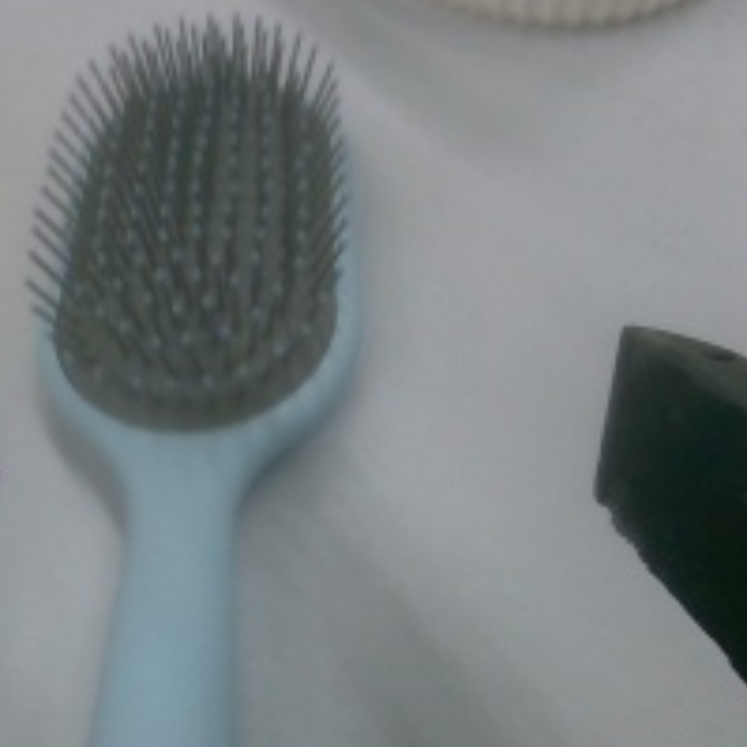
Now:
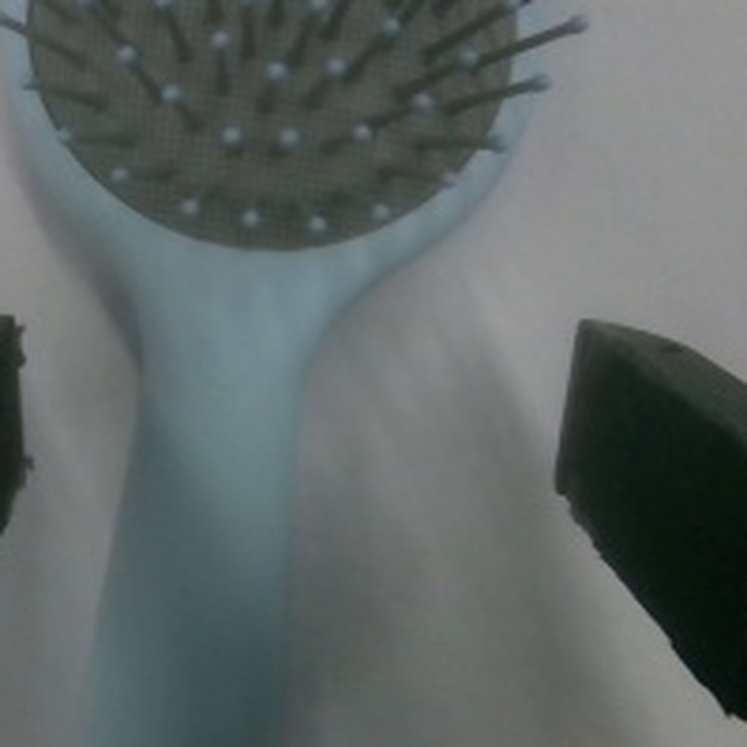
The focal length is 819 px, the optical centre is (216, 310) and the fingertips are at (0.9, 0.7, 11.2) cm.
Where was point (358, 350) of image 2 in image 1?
[283, 518]
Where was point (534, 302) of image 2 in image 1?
[406, 470]
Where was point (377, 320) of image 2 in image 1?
[293, 496]
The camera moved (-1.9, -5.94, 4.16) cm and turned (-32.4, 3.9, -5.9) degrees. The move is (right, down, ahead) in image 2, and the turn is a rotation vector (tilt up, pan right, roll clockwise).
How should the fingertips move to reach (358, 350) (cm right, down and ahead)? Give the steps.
In image 1: (283, 518)
Lens distortion: small
Without the rotation = (283, 518) rotated by (32.4, -3.9, 5.9) degrees = (229, 45)
Disparity in y = 45 − 350 = -305 px
Pixels from centre = 45 − 310 = -265 px
Depth = (focal length × move down − pixels from centre × move ahead) ÷ disparity = (819 × (-5.94) − (-265) × 4.16) ÷ (-305) = (-4864.86 − (-1102.4)) ÷ (-305) = -3762.46 ÷ (-305) = 12.3 cm
Right of the camera = (x − centre x) × depth ÷ focal length = (358 − 216) × 12.3 ÷ 819 = 2.1 cm
Down from the camera = (y − centre y) × depth ÷ focal length = (350 − 310) × 12.3 ÷ 819 = 0.6 cm
From the fingertips = (right, down, depth) − fingertips = (2.1, 0.6, 12.3) − (0.9, 0.7, 11.2) = (1.2, -0.1, 1.1) cm
Between the fingers? maybe
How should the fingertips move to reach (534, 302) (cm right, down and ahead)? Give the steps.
In image 1: (406, 470)
Lens distortion: small
Without the rotation = (406, 470) rotated by (32.4, -3.9, 5.9) degrees = (361, 9)
Disparity in y = 9 − 302 = -293 px
Pixels from centre = 9 − 310 = -301 px
Depth = (focal length × move down − pixels from centre × move ahead) ÷ disparity = (819 × (-5.94) − (-301) × 4.16) ÷ (-293) = (-4864.86 − (-1252.16)) ÷ (-293) = -3612.7 ÷ (-293) = 12.3 cm
Right of the camera = (x − centre x) × depth ÷ focal length = (534 − 216) × 12.3 ÷ 819 = 4.8 cm
Down from the camera = (y − centre y) × depth ÷ focal length = (302 − 310) × 12.3 ÷ 819 = -0.1 cm
From the fingertips = (right, down, depth) − fingertips = (4.8, -0.1, 12.3) − (0.9, 0.7, 11.2) = (3.9, -0.8, 1.1) cm
Between the fingers? maybe
